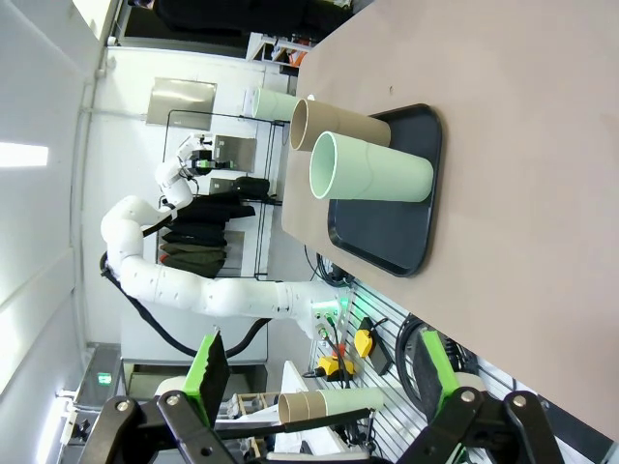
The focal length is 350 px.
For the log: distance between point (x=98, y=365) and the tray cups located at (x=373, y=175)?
443.2 centimetres
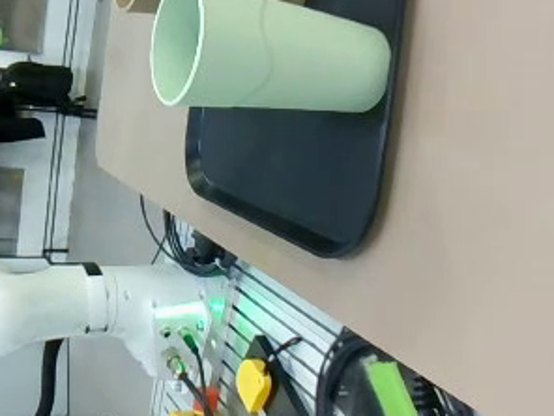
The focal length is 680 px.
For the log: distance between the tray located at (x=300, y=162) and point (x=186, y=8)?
18.6 centimetres
